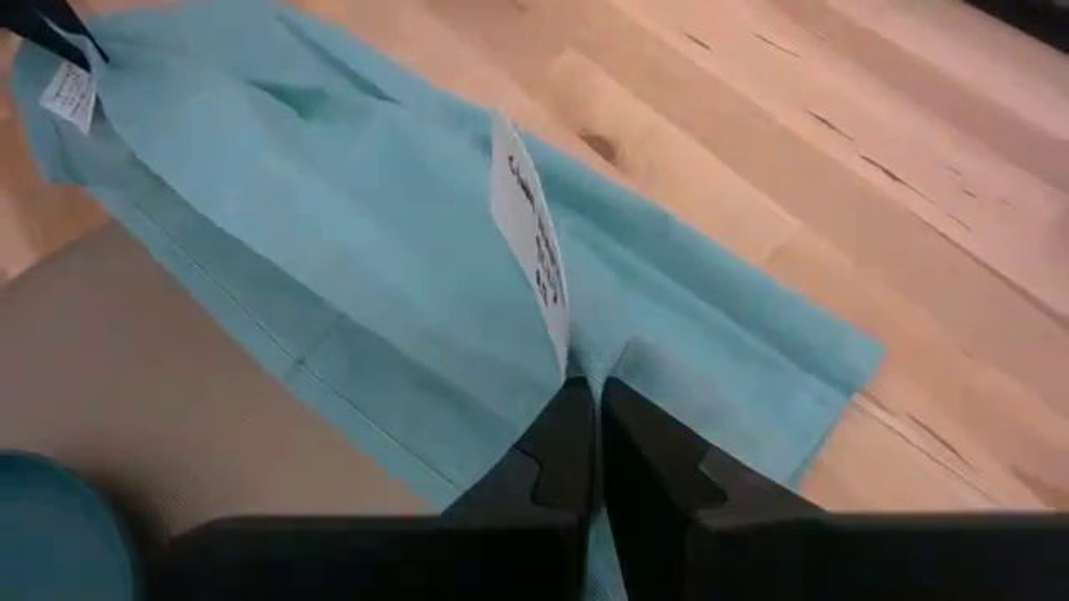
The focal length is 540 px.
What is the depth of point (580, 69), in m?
0.334
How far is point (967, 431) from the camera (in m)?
0.232
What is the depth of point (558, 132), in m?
0.317
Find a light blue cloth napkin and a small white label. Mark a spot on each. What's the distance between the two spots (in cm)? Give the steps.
Light blue cloth napkin: pixel (379, 252), depth ≈ 27.5 cm
Small white label: pixel (69, 99), depth ≈ 24.1 cm
Offset in the image plane ≈ 14.6 cm
Depth offset = 27.5 - 24.1 = 3.4 cm
Distance = √(offset in the image plane² + depth offset²) = √(14.6² + 3.4²) = 15.0 cm
